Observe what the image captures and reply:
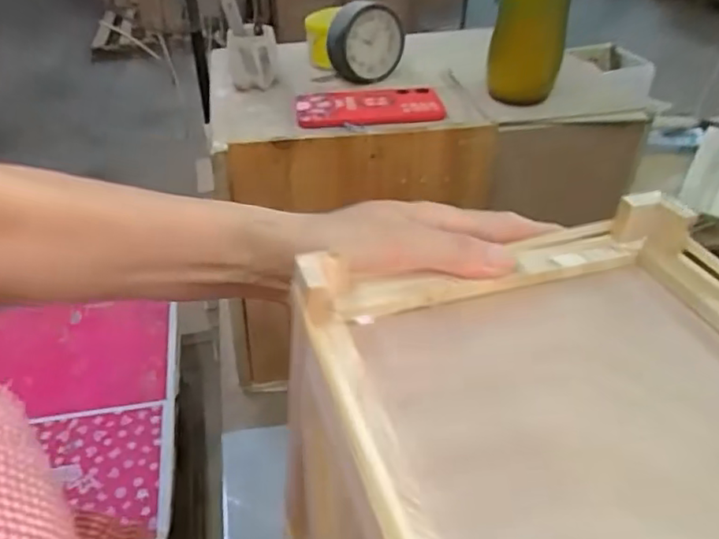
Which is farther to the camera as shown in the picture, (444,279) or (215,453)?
(215,453)

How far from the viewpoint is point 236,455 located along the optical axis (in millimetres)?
722

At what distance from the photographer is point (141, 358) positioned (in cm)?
118.9

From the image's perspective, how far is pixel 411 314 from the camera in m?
0.31

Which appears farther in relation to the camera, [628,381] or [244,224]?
[244,224]

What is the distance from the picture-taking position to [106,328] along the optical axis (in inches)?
49.46

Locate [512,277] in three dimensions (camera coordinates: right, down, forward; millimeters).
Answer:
(78, 4, 321)

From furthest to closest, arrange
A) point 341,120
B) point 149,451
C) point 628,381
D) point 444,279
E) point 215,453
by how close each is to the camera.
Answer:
point 215,453, point 149,451, point 341,120, point 444,279, point 628,381

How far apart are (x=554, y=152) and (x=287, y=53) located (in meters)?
0.39

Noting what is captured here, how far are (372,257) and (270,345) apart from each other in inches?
17.66

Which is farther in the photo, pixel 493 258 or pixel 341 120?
pixel 341 120

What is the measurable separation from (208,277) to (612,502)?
221 millimetres

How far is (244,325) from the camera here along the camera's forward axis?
0.74 metres

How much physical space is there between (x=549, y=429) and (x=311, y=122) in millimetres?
461

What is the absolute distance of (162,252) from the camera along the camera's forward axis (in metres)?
0.33

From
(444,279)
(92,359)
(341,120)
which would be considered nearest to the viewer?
(444,279)

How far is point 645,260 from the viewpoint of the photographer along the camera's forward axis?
341 mm

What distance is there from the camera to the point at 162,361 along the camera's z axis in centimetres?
117.7

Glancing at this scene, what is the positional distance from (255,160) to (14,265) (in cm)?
33.3

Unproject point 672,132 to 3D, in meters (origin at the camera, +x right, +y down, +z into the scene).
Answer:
(0.470, -0.209, 0.954)

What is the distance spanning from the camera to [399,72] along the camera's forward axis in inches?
30.32

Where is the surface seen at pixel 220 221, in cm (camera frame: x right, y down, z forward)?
(-7.8, -2.7, 32.8)

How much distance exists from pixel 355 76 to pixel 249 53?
13.5 centimetres
